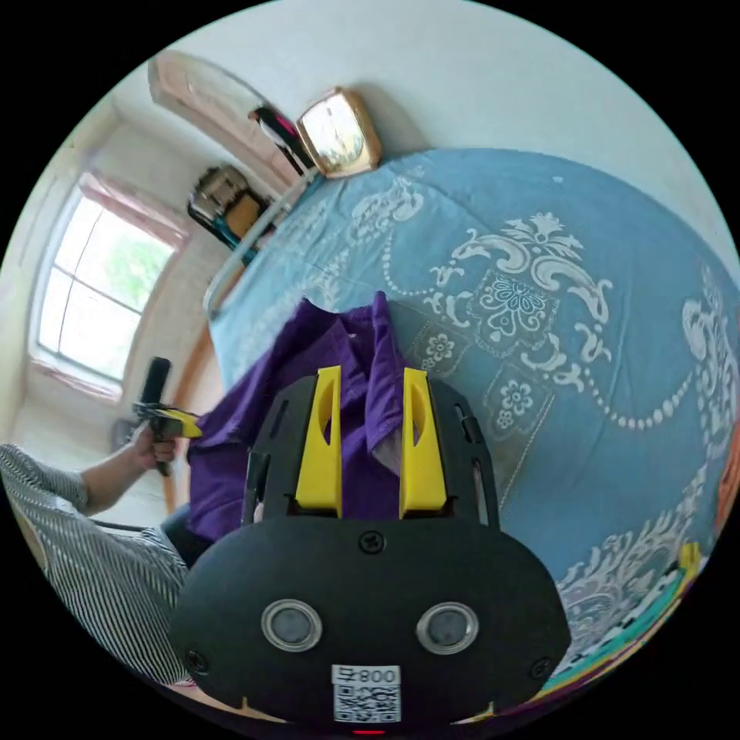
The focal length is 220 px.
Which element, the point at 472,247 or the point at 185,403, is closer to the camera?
the point at 472,247

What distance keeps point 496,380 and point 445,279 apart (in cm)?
17.6

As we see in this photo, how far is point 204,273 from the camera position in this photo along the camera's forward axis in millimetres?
2178

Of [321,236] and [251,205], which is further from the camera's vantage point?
[251,205]

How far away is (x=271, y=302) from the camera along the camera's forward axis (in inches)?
22.95

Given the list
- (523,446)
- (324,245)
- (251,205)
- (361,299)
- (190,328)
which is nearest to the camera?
(523,446)

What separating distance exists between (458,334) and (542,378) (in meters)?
0.121

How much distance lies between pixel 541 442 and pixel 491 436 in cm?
5.8

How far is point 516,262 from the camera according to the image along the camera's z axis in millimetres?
253

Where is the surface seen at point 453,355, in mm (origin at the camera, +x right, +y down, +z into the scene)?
(102, -26, 267)

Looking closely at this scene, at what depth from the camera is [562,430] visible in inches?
6.97

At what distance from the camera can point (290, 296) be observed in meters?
0.533

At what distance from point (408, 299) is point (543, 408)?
0.250 meters

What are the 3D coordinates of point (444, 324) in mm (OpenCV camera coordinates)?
(97, -71, 288)

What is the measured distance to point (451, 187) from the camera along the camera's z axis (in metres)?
0.361

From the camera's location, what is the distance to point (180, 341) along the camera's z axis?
2.392 metres

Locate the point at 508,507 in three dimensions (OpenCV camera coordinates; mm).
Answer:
(144, 141, 181)

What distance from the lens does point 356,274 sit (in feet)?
1.393

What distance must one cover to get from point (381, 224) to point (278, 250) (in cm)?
49.9

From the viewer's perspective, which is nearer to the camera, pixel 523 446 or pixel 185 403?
pixel 523 446

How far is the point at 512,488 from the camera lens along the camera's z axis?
18.5 centimetres

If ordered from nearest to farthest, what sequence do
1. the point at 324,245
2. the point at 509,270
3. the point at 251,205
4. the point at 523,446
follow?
the point at 523,446, the point at 509,270, the point at 324,245, the point at 251,205

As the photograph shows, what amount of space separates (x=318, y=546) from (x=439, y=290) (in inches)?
13.30
